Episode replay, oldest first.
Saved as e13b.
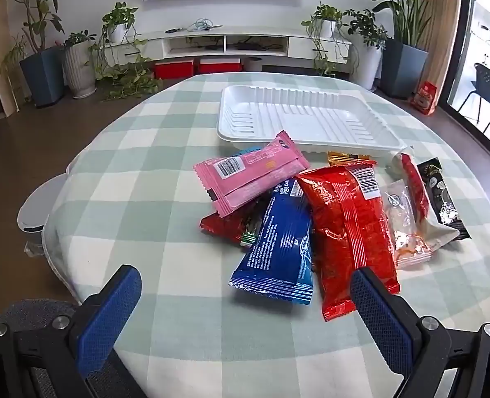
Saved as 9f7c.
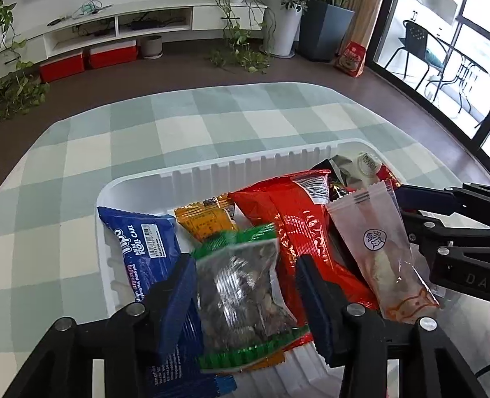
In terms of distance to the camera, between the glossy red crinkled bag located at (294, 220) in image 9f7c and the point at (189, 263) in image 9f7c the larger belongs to the glossy red crinkled bag located at (294, 220) in image 9f7c.
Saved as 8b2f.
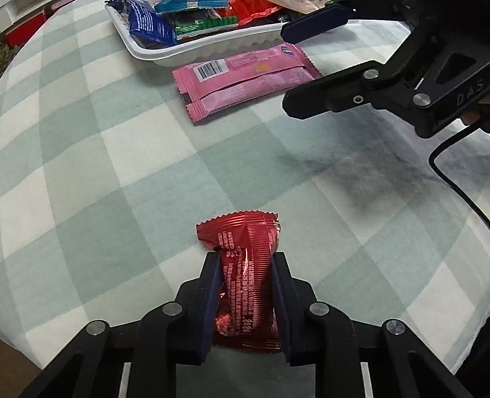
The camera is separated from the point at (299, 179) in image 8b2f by 16.0 centimeters.
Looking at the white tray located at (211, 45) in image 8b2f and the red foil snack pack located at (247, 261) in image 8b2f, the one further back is the white tray.
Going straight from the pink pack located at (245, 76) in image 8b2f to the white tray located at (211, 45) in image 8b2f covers 5.1 centimeters.
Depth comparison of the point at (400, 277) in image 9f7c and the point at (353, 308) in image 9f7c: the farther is the point at (400, 277) in image 9f7c.
